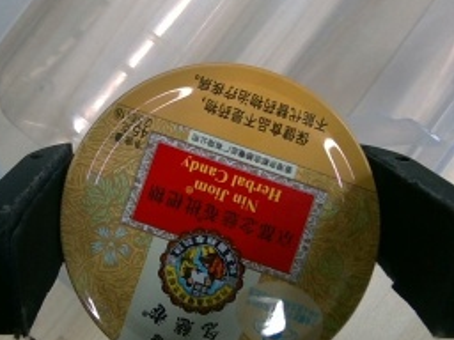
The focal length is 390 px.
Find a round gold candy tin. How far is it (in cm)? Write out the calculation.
Location: (222, 220)
Edge pixels: (62, 209), (376, 209)
Size in the image = 376 − 62 = 314 px
Physical size ≈ 6.6 cm
Depth = focal length × physical size / size in the image = 390 × 6.6 / 314 = 8.2 cm
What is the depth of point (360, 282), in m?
0.08
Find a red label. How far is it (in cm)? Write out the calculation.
Location: (201, 193)
Edge pixels: (146, 180), (302, 235)
Size in the image = √((302 − 146)² + (235 − 180)²) = 165 px
Physical size ≈ 3.4 cm
Depth = focal length × physical size / size in the image = 390 × 3.4 / 165 = 8.0 cm
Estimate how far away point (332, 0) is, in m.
0.21
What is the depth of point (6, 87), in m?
0.22
